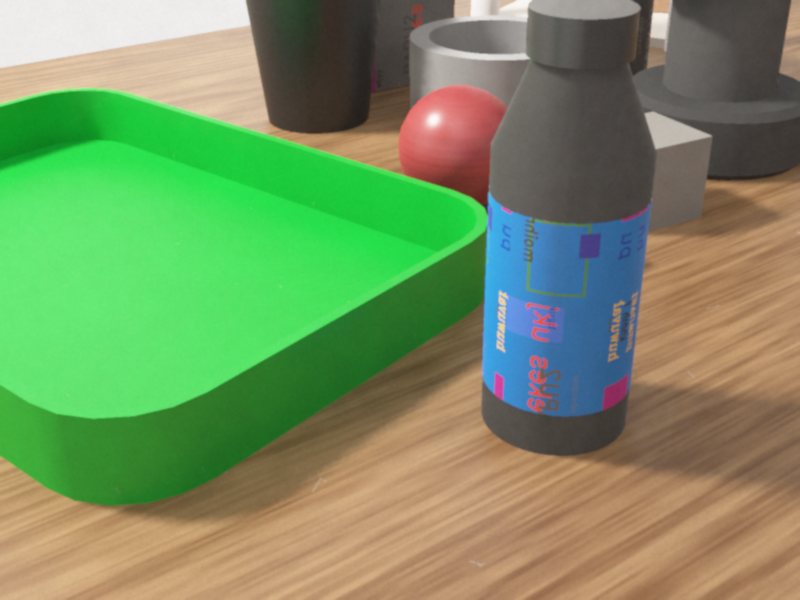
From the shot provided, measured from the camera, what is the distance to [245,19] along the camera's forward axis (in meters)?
4.17

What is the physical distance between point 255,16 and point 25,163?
0.472 feet

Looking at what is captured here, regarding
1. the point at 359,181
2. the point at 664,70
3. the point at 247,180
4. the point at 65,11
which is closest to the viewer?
the point at 359,181

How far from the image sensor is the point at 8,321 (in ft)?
1.29

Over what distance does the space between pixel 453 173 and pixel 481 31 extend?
0.631 ft

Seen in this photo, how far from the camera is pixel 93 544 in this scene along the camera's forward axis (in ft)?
0.95

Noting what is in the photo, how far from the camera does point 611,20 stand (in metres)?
0.27

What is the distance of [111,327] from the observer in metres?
0.39

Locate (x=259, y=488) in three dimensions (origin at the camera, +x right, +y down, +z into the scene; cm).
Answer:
(-4.2, 5.6, 31.1)

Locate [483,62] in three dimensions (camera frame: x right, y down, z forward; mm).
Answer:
(43, -124, 542)

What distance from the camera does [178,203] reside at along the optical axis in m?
0.49

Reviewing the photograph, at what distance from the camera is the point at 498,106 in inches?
18.35

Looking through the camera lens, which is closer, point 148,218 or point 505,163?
point 505,163

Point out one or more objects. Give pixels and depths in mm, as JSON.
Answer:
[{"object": "tray", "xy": [199, 286], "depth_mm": 418}]

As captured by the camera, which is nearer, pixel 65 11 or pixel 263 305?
pixel 263 305

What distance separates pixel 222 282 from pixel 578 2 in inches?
7.74

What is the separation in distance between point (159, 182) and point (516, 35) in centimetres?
23.5

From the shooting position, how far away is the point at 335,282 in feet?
1.38
